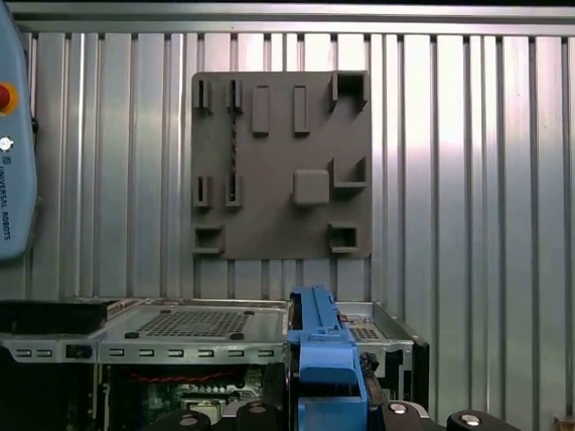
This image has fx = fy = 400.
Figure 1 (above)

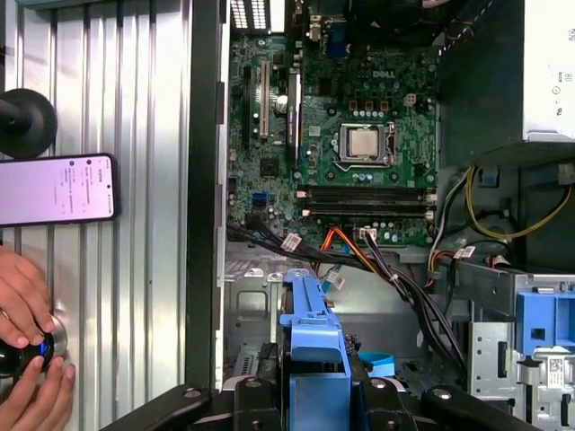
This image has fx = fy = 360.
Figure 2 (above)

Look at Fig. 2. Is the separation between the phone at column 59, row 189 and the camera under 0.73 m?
Yes.
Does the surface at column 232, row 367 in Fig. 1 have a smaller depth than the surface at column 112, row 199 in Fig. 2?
Yes.
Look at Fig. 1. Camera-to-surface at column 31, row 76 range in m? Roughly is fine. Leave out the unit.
0.47
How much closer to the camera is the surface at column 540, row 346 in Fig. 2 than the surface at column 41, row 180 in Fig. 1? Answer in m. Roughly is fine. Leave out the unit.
0.20
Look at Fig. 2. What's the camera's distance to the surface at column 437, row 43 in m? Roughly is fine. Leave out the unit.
0.40
